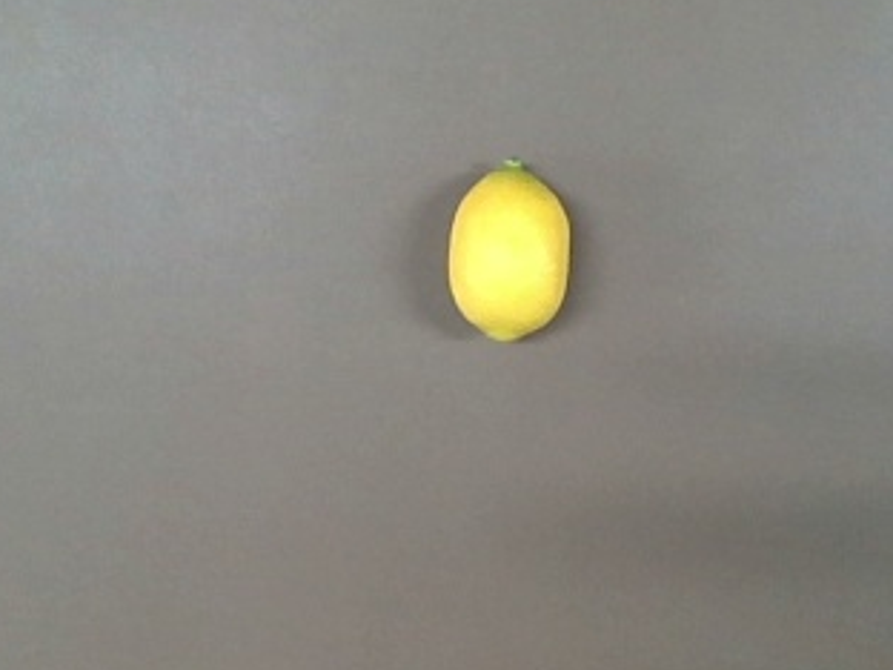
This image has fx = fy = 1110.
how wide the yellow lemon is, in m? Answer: about 0.06 metres
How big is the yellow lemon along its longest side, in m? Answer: about 0.09 metres
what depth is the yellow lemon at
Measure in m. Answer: about 0.55 metres
